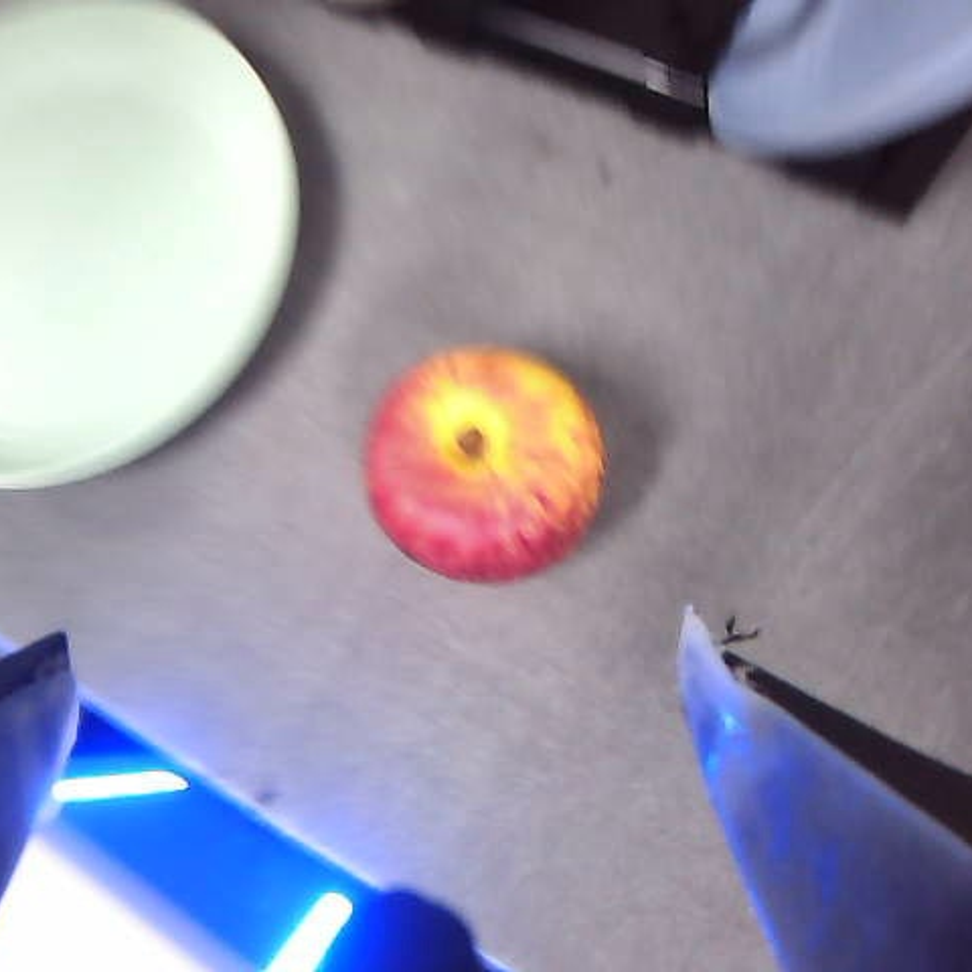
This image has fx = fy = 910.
<question>Horizontal alignment with the apple requires moving which way, left or right? Answer in a sentence.</question>
<answer>The side of the gripper that the apple is on is the right.</answer>
<question>How far must I push the gripper forward so the fingertips line up with the apple? In meters, please. Answer in a sentence.</question>
<answer>The fingertips would come level with the apple after a forward move of 0.138 m.</answer>
